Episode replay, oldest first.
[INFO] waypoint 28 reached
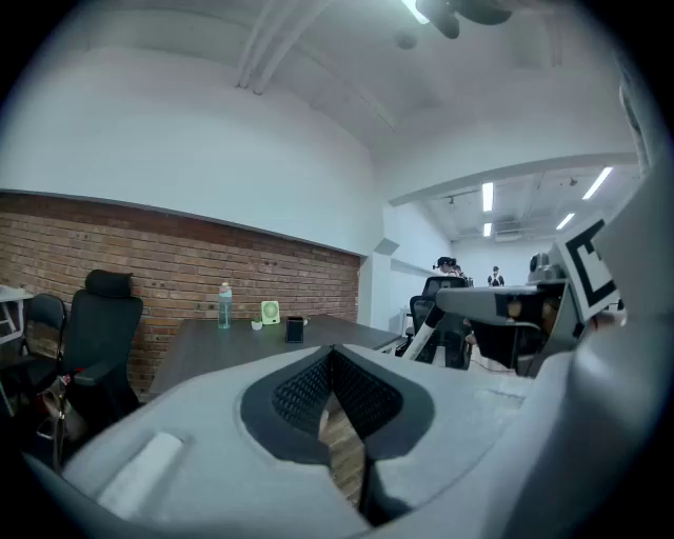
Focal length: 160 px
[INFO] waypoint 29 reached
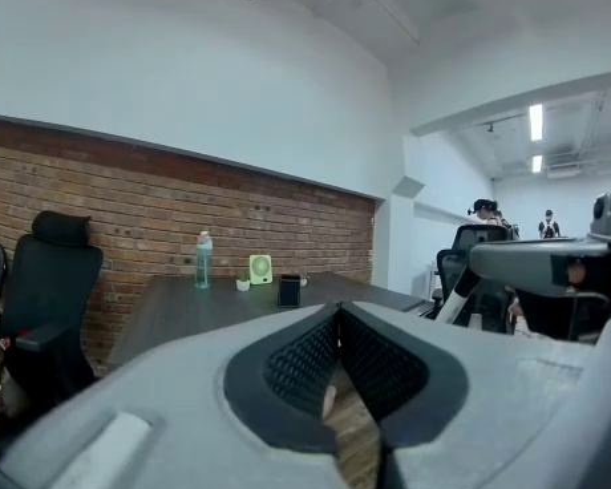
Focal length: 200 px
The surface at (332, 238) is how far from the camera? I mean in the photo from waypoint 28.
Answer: 5.0 ft.
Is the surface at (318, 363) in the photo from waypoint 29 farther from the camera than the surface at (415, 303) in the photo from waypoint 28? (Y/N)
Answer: N.
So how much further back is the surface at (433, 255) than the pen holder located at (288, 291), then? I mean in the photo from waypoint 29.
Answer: 5.5 ft.
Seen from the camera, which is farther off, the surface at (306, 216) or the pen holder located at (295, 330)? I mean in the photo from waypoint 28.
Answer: The surface at (306, 216).
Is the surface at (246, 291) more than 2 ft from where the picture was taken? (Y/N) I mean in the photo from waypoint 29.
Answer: Y.
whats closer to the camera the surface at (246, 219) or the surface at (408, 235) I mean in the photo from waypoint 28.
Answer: The surface at (246, 219).
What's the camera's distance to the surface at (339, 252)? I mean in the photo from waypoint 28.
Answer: 5.8 ft.
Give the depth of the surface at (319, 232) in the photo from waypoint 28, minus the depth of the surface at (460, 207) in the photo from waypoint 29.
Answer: -4.4 ft.
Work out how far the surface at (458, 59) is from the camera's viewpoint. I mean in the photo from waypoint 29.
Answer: 3.3 ft.
